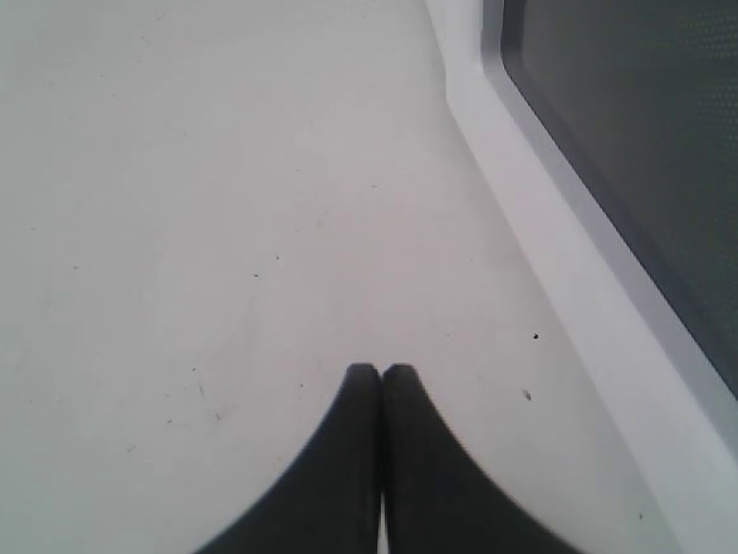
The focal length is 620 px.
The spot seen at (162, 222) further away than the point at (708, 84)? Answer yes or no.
Yes
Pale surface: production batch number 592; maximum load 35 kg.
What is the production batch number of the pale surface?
592
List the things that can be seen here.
Dark gripper fingers, pale surface with dark specks, white edging, dark grey area
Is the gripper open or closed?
The gripper looks closed, with its two dark fingers meeting in the middle.
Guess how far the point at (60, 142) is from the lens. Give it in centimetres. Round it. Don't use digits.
Forty-three centimetres
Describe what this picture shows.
Two dark gripper fingers point over a pale, speckled surface with a raised white edge and a dark grey area to the right.
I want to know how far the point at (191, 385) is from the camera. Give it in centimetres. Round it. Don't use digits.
Twenty-eight centimetres
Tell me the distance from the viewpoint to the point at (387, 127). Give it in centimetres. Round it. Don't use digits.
Forty-two centimetres
